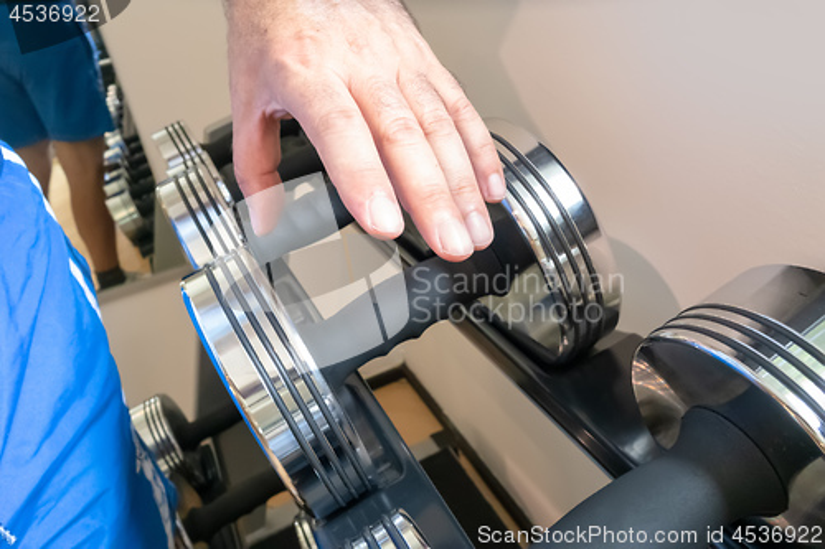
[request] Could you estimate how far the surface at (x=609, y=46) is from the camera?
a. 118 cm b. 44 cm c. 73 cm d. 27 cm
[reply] b
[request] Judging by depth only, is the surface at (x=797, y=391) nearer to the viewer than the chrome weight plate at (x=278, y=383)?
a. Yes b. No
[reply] a
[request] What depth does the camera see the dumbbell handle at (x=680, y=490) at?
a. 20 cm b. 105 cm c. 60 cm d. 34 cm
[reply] d
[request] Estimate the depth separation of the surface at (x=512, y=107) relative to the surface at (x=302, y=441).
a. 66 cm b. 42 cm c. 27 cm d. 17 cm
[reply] d
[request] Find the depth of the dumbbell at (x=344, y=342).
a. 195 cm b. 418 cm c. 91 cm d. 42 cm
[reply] d
